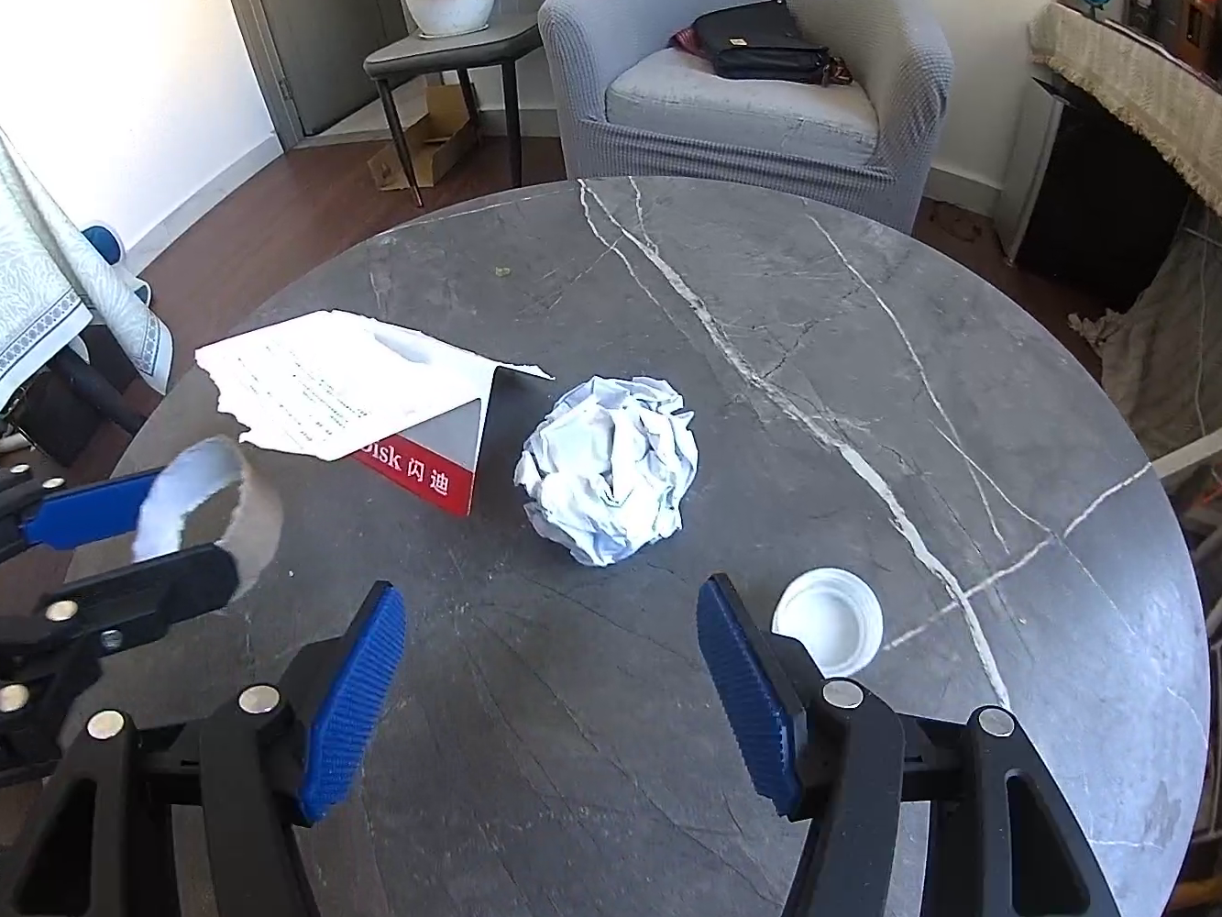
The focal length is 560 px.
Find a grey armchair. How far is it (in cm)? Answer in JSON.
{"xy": [739, 113], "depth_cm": 77.4}
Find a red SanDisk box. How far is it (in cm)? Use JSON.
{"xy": [426, 476], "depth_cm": 17.9}
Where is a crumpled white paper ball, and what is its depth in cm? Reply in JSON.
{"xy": [610, 470], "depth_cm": 14.3}
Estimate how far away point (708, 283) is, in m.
0.233
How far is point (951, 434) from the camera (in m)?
0.170
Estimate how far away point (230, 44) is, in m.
1.501
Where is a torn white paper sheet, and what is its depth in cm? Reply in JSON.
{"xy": [339, 392], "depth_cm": 14.6}
